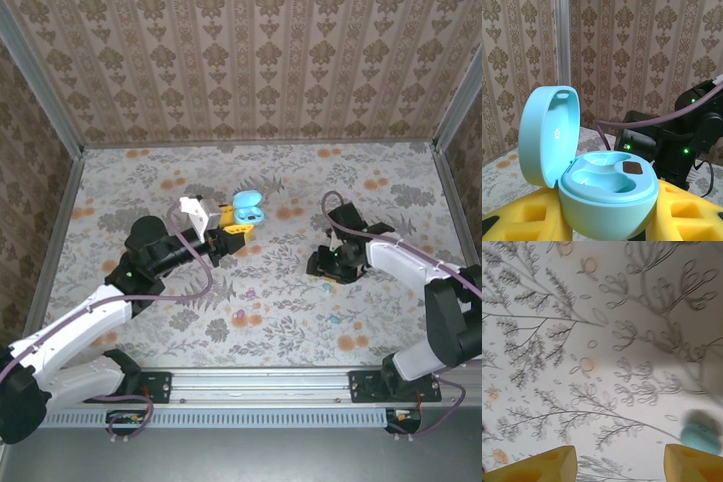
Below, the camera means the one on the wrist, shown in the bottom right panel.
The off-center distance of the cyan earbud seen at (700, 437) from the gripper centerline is 4.3 centimetres to the right.
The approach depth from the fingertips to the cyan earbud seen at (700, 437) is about 2.1 centimetres.
